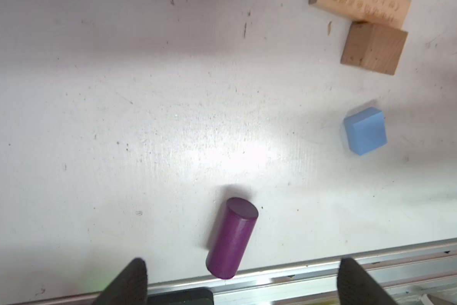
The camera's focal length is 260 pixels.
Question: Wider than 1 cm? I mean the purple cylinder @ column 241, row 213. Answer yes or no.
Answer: Yes

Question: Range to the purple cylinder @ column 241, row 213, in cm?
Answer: 21.8 cm, roughly.

